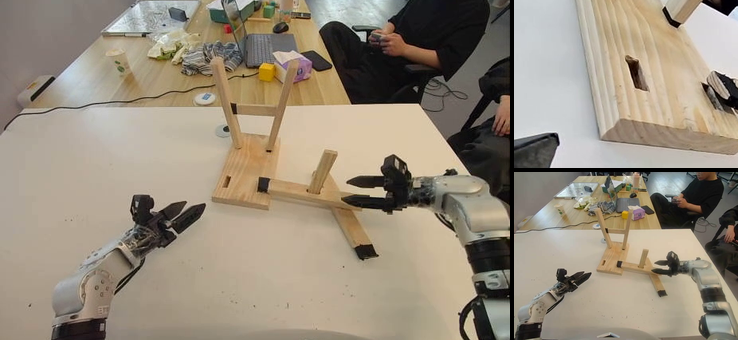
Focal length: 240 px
distance camera the board near (650, 84)
Give it in centimetres. Number only. 19.8
How far does the point at (583, 159) lie from the point of view of this shot, in centimetres? Number only. 15.0
At what distance from the camera does the point at (586, 86) appear, in centimetres? Number only. 19.9
In terms of distance from the camera, by what margin does the point at (658, 81) exceed the point at (612, 132), in centimetres? Number only. 4.4
Can you tell me which is farther away, the point at (592, 96) or the point at (569, 126)? point at (592, 96)
I'd like the distance from the camera to the point at (733, 165). Give it in centimetres. Number only. 22.2
Could you work out the distance between the point at (569, 126) and the point at (586, 86), in centimetres? Number only. 4.5
